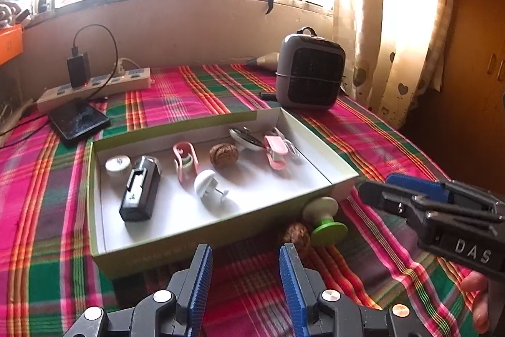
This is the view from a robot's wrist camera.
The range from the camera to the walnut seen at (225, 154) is 9.3 inches.
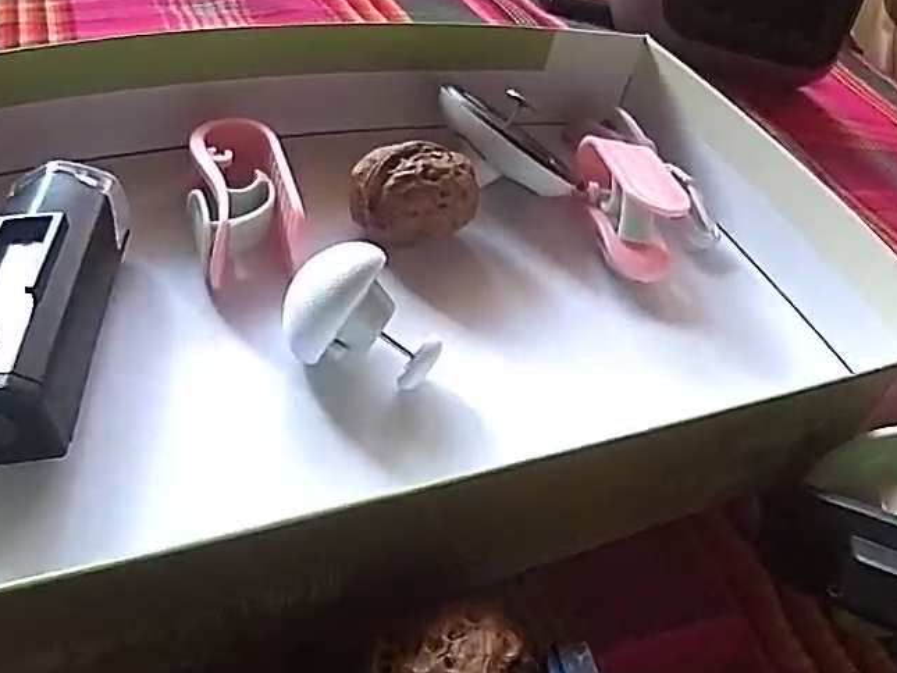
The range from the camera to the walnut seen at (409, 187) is 7.3 inches.
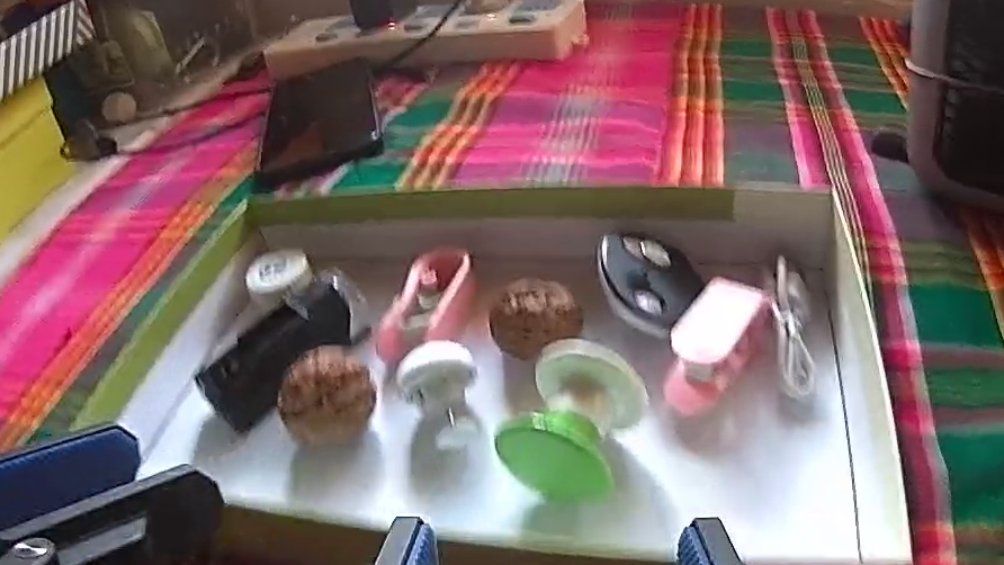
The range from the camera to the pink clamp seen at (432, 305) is 9.5 inches.
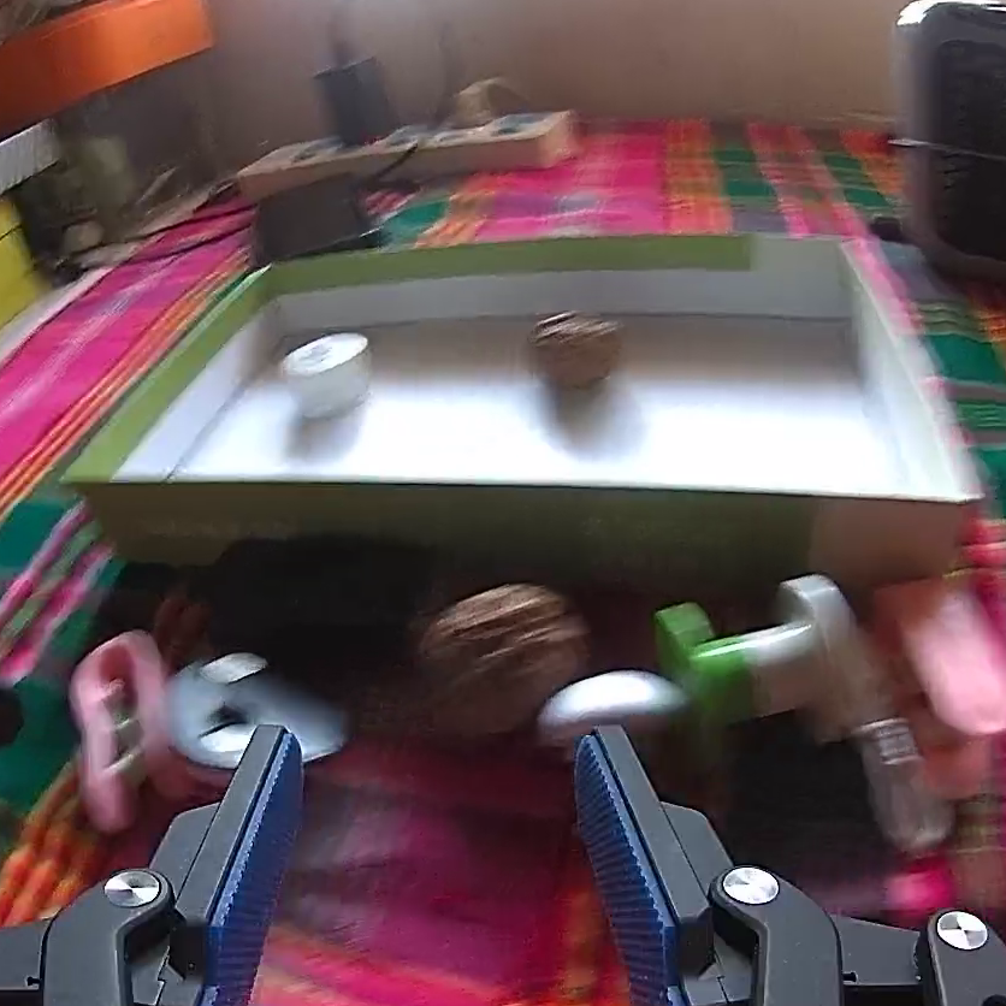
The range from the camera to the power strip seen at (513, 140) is 17.1 inches.
